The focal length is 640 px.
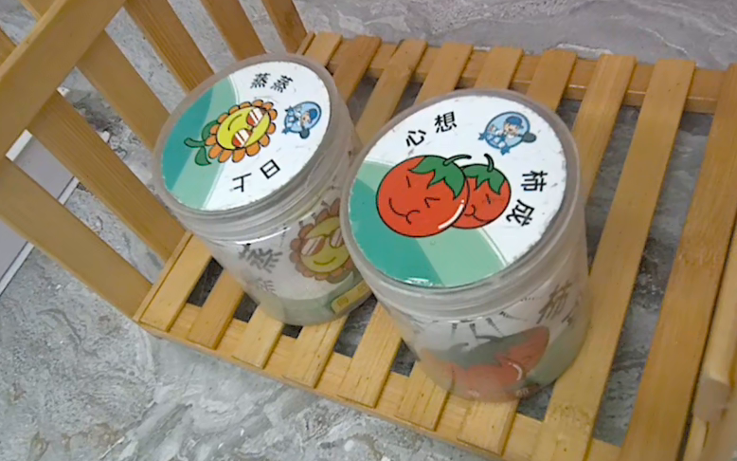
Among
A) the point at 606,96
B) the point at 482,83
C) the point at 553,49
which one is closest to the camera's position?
the point at 606,96

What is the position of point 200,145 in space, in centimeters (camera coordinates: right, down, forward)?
(-6.8, -3.1, 27.3)

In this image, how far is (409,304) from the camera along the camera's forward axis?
206 millimetres

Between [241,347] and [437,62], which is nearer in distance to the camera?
[241,347]

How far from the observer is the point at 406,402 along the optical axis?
274 mm

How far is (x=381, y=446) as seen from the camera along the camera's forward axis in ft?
0.95

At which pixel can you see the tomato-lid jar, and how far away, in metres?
(457, 180), 0.217 metres

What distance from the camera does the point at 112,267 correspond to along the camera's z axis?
34.0 centimetres

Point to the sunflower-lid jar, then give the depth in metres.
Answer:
(247,138), 0.265 metres

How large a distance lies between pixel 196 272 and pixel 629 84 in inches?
9.89

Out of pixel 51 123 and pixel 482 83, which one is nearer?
pixel 51 123

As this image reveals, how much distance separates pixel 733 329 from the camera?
0.12 m

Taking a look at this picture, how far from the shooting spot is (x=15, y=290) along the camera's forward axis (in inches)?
17.31

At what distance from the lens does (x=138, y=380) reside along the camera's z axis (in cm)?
36.2

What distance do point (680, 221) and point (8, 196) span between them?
0.995 feet

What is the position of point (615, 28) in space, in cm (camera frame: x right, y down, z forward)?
(15.0, -11.2, 38.2)

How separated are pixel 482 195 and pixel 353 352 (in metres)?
0.14

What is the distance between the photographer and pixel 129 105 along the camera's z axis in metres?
0.33

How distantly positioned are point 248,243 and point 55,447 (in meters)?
0.19
